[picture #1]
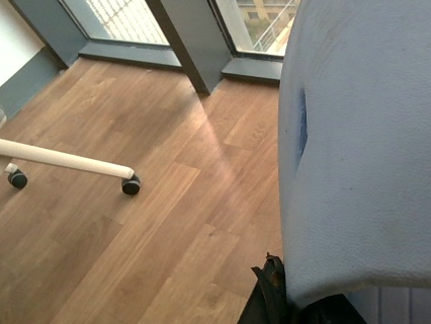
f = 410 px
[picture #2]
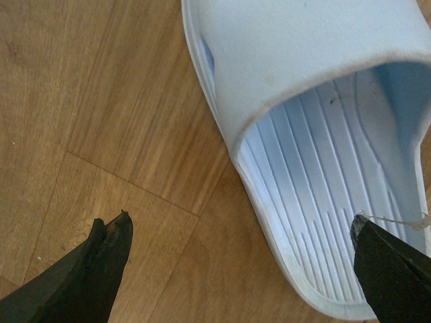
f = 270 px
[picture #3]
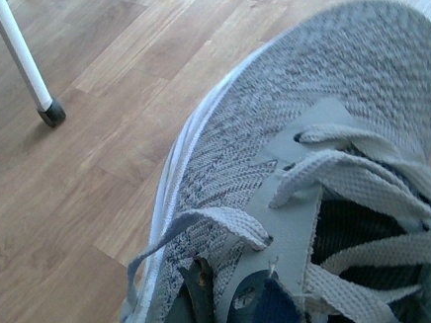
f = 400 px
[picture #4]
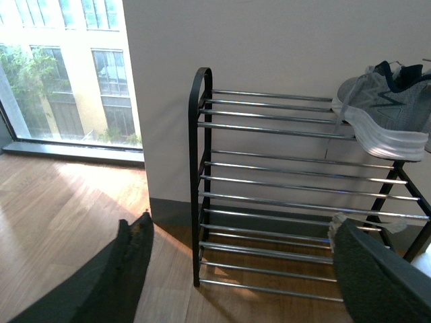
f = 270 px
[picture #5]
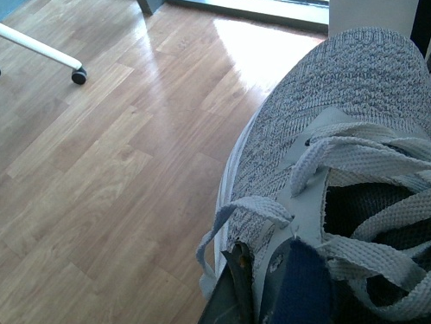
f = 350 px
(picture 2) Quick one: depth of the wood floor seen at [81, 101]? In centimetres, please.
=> Approximately 19.0 centimetres.
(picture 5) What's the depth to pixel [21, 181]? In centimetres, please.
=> Approximately 109.0 centimetres.
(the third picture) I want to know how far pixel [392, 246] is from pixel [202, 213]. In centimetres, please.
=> Approximately 4.6 centimetres.
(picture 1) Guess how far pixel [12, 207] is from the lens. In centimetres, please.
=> Approximately 131.8 centimetres.
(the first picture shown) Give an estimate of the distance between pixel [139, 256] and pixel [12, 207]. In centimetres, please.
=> Approximately 57.6 centimetres.
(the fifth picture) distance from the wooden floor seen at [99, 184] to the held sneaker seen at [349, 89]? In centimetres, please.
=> Approximately 93.0 centimetres.
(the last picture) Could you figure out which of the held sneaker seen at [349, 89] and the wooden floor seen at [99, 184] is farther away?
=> The wooden floor.
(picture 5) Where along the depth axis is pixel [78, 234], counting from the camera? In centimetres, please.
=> Approximately 90.6 centimetres.
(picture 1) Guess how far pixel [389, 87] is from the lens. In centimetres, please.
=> Approximately 7.1 centimetres.
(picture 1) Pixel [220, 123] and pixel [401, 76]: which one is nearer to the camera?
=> Pixel [401, 76].
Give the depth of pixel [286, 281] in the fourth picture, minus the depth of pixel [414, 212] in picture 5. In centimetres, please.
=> 62.4 centimetres.
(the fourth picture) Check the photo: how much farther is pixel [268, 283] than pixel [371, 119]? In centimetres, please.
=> Approximately 35.5 centimetres.
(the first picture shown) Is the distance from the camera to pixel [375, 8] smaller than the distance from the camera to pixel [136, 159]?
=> Yes.
